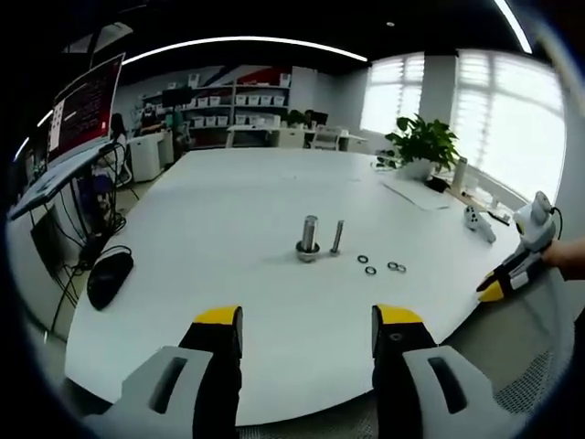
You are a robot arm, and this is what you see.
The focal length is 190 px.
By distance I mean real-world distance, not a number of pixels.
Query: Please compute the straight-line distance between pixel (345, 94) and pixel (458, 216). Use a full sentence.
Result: A straight line from pixel (345, 94) to pixel (458, 216) would be 4.636 metres long.
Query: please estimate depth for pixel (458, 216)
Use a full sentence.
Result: The camera is separated from pixel (458, 216) by 0.537 metres.
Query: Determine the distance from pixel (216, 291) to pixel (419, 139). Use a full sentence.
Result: The 3D distance between pixel (216, 291) and pixel (419, 139) comes to 1.040 metres.
